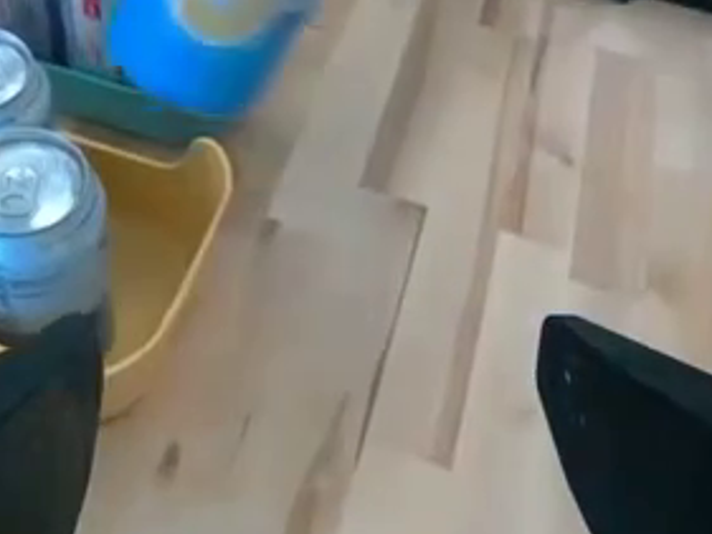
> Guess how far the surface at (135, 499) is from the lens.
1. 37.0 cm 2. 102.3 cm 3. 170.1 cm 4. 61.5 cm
1
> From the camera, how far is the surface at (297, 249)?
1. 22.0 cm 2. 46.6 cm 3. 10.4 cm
2
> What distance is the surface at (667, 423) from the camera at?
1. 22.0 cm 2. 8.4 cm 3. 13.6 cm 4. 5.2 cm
2
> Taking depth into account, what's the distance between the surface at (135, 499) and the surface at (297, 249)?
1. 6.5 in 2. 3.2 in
1
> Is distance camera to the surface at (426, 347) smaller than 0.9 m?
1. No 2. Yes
2
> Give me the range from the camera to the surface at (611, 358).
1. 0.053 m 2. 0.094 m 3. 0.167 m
2
